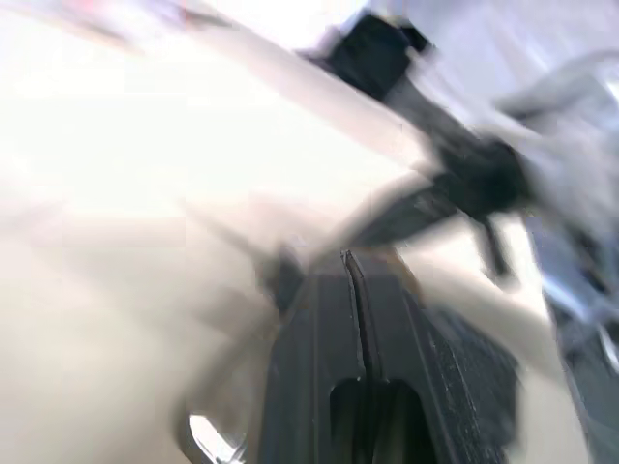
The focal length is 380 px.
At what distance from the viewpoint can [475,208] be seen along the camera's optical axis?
209 millimetres

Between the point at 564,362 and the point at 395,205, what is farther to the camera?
the point at 564,362

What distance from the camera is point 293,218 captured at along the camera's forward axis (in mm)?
304

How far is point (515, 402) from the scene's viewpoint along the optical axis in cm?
25.5

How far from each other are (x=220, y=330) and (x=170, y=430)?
0.06m

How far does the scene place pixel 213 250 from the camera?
24.5cm

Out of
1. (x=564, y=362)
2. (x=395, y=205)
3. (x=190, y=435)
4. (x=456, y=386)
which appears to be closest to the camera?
(x=456, y=386)

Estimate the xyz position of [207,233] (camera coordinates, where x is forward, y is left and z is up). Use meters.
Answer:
(0.255, 0.068, 0.000)

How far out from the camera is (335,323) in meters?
0.07

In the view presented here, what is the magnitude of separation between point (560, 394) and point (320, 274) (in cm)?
31.1

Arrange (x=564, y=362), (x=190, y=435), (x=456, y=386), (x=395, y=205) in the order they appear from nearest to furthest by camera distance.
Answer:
(x=456, y=386), (x=190, y=435), (x=395, y=205), (x=564, y=362)

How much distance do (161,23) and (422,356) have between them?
585 millimetres

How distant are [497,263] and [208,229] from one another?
0.18 meters

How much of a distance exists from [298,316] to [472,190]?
0.558 ft

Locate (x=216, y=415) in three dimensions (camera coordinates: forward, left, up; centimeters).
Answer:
(17.1, 4.2, -8.2)

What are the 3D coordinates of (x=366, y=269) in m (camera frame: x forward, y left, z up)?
(0.078, -0.011, -0.007)

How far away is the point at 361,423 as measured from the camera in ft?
0.20

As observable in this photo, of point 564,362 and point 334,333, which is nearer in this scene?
point 334,333

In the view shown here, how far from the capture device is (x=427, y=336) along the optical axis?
65mm

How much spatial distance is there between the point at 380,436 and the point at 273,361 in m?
0.02

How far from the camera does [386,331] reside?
0.07m

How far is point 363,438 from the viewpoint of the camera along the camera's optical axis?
2.45 inches
